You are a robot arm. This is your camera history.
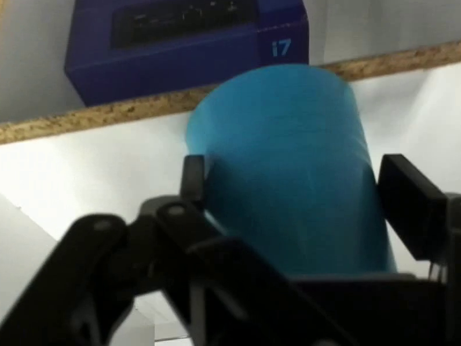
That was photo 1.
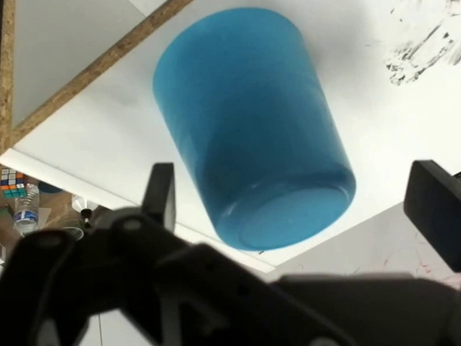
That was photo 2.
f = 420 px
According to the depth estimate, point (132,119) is 22.4 centimeters from the camera.
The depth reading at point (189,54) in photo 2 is 18.2 centimeters.
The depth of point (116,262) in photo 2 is 10.3 centimeters.
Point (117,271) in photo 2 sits 10.3 centimeters from the camera.
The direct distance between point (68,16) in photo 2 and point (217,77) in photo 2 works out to 20.6 centimeters.
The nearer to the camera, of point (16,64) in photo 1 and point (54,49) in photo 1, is point (16,64) in photo 1.
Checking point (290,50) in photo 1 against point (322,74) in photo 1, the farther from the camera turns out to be point (290,50) in photo 1.
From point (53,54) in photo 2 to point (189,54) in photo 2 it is 13.3 centimeters.
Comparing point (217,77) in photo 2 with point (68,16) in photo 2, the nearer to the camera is point (217,77) in photo 2.
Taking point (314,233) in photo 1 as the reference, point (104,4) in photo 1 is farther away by 21.4 centimeters.
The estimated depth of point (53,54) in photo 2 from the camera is 27.1 centimeters.
